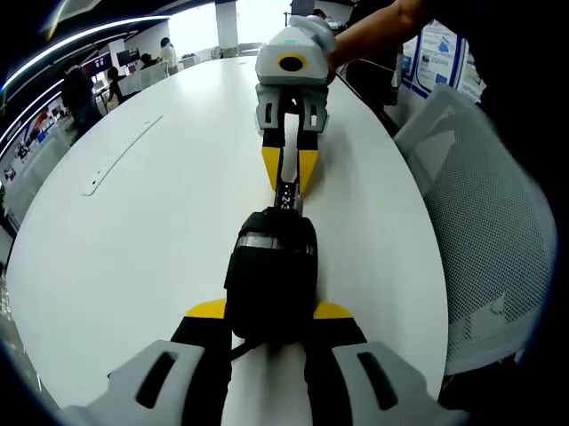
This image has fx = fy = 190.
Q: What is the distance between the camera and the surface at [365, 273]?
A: 16.8 cm.
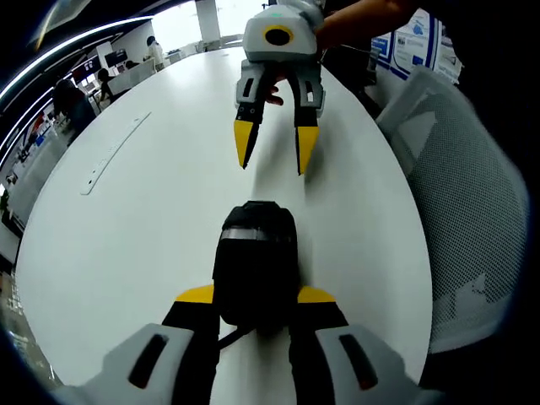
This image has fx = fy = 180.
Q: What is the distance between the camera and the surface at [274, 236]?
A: 8.9 cm.
